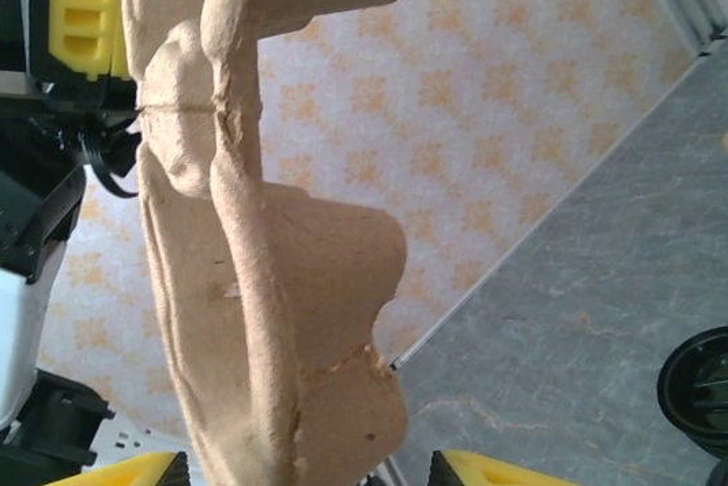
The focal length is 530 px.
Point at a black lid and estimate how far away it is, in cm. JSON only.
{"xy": [698, 375], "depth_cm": 40.5}
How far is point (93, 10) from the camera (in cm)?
16.5
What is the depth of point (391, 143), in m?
0.731
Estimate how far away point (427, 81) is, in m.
0.711
